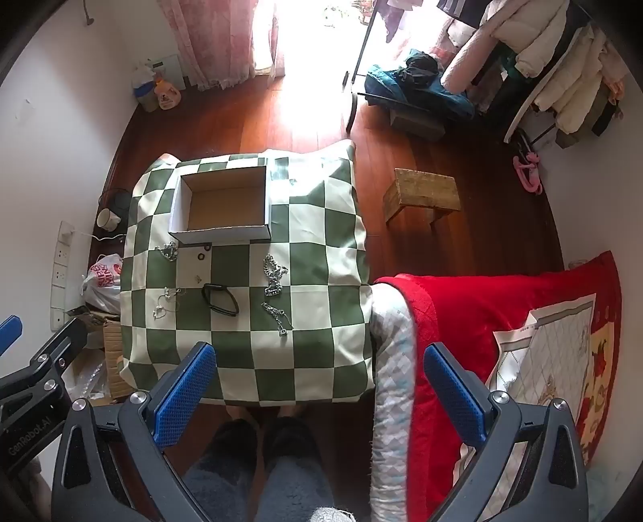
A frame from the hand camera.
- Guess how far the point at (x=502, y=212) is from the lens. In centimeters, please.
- roughly 113.0 cm
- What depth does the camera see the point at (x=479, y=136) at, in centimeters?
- roughly 123.9 cm
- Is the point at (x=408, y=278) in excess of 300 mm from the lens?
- yes
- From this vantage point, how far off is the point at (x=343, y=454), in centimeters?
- roughly 80.6 cm
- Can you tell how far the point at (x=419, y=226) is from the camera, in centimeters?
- roughly 103.6 cm
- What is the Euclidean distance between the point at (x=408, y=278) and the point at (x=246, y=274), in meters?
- roughly 0.389 m
